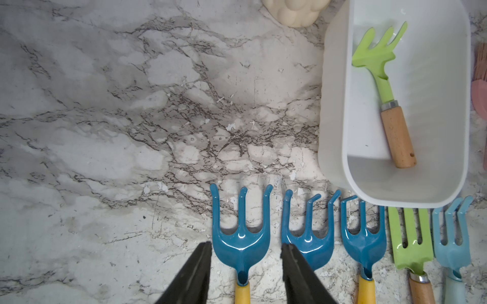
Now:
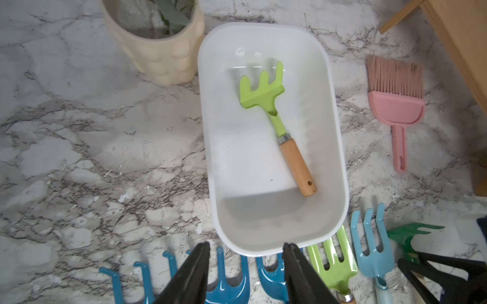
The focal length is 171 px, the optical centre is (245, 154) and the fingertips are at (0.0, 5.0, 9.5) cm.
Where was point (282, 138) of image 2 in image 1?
[388, 104]
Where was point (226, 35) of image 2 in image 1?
out of view
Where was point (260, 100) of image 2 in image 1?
[370, 62]
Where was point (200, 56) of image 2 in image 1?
out of view
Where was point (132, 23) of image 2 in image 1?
out of view
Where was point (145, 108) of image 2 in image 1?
[261, 44]
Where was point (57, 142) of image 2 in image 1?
[181, 58]
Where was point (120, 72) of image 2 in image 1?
[244, 3]
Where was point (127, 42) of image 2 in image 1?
out of view
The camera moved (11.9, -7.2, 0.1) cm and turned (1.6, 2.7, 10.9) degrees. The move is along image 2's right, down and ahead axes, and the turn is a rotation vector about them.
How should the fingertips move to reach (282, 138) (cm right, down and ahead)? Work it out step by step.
Match in image 1: (388, 104)
Lens distortion: small
Without the rotation = (388, 104) rotated by (-1.6, -2.7, -10.9) degrees = (363, 87)
Parallax in x = 363 - 282 = 81 px
Pixels from centre = 363 - 245 = 118 px
Depth = (focal length * move right - pixels from centre * move ahead) / parallax = (171 * 11.9 - 118 * 0.1) / 81 = (2034.9 - 11.8) / 81 = 2023.1 / 81 = 25.0 cm
Right of the camera ≈ 5.3 cm
Down from the camera ≈ -2.2 cm
From the fingertips = (right, down, depth) - fingertips = (5.3, -2.2, 25.0) - (0.0, 5.0, 9.5) = (5.3, -7.2, 15.5) cm
If I closed now, would that point be between the fingertips? no
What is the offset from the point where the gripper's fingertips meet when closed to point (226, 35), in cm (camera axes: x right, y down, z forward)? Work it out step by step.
Match in image 1: out of view, so can't triangulate
Estimated depth ≈ 19.7 cm
Right of the camera ≈ -2.3 cm
Down from the camera ≈ -13.0 cm
From the fingertips = (right, down, depth) - fingertips = (-2.3, -13.0, 19.7) - (0.0, 5.0, 9.5) = (-2.3, -18.0, 10.2) cm
If I closed now, would that point be between the fingertips? no
